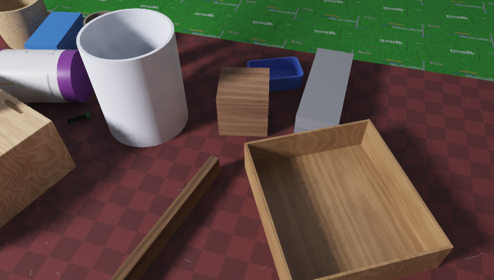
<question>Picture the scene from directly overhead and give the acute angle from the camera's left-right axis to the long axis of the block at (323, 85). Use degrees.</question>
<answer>73</answer>
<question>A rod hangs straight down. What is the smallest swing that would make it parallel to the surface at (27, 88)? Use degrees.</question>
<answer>13</answer>
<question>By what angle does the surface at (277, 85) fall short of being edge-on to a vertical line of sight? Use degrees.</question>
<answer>0</answer>
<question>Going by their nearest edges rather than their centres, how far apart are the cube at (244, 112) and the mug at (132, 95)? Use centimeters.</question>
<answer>4</answer>
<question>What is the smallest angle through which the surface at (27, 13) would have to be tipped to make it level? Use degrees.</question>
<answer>90</answer>
